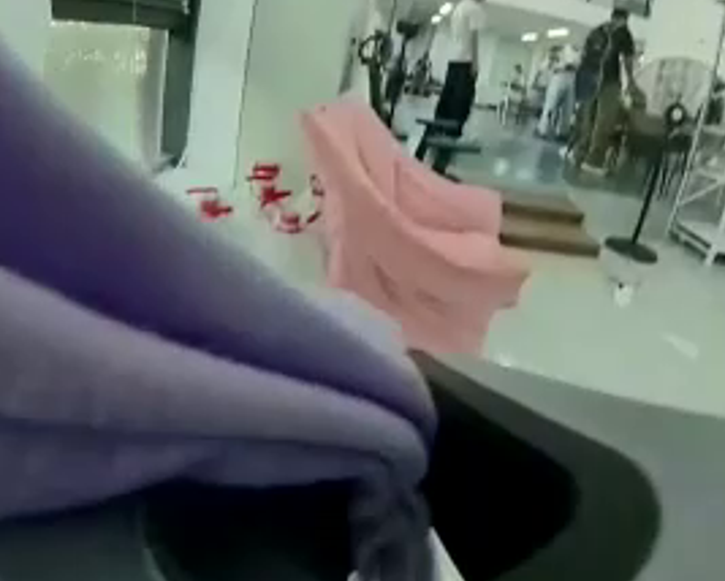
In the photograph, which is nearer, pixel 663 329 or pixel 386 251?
pixel 386 251

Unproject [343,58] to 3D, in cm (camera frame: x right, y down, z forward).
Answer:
(-8.7, -91.2, 145.0)

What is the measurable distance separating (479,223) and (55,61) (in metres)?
1.49

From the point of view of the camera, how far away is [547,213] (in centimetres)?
271.1

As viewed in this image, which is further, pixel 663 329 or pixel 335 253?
pixel 663 329

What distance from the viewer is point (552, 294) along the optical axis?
209.5cm

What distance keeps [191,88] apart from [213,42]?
228 millimetres

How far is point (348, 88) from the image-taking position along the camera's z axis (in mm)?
1639

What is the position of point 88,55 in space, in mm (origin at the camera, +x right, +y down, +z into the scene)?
(-925, -697, 1058)

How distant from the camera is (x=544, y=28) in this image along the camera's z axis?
10.491 ft

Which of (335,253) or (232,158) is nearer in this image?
(335,253)

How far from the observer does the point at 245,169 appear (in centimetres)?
174.0

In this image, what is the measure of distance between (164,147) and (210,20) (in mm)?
614

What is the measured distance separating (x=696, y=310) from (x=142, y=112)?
306.8 centimetres

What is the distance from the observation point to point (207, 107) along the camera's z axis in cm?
159.8

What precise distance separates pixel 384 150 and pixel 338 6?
63.7 cm

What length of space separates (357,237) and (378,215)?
0.309 feet

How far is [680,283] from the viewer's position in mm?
2358

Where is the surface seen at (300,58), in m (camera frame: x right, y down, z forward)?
(-0.269, -0.919, 1.464)

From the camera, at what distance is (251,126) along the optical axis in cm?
163.4

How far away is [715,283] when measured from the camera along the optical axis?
94.23 inches
